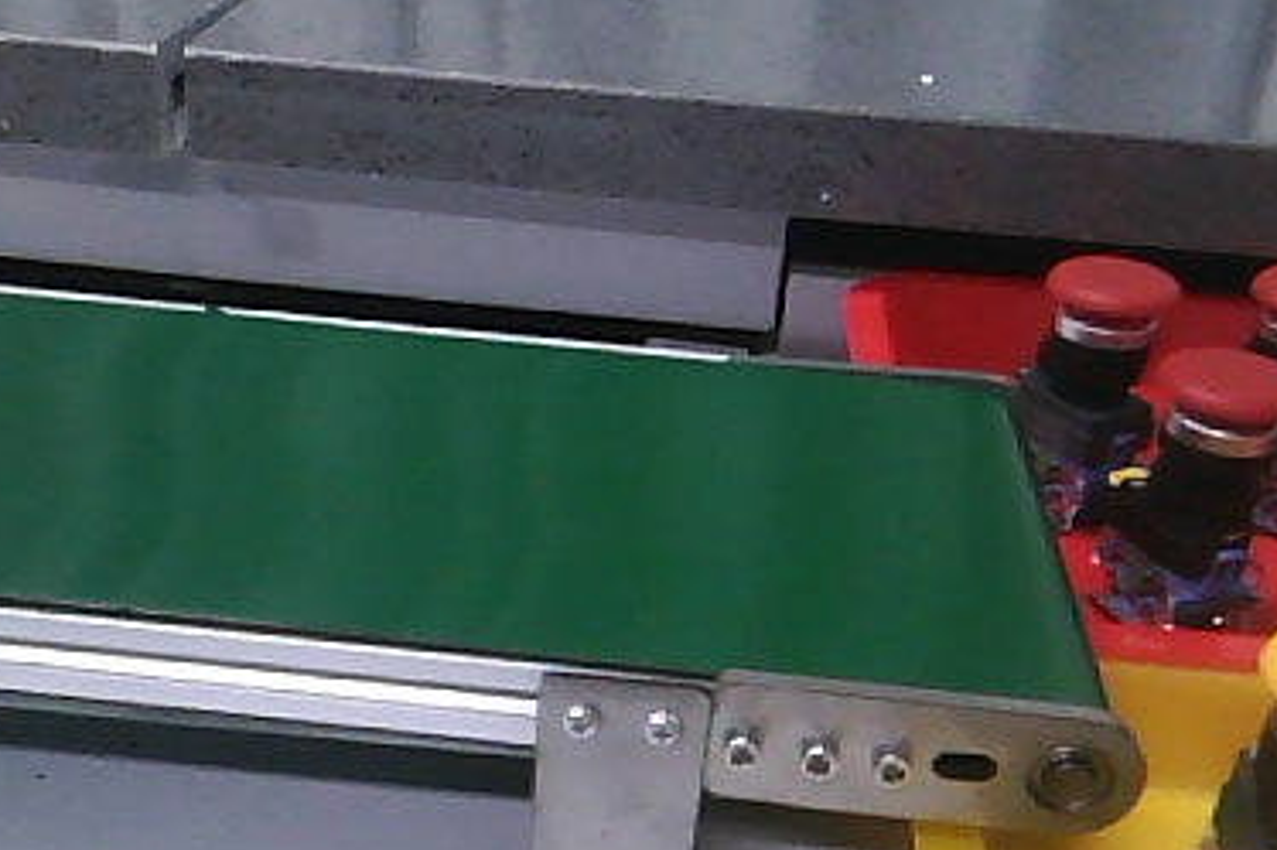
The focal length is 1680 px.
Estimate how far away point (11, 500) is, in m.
0.362
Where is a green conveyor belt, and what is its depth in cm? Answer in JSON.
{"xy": [87, 452], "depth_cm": 38.4}
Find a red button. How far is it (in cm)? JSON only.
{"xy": [1104, 288], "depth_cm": 48.5}
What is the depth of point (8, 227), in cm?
64.6
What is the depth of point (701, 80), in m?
0.598
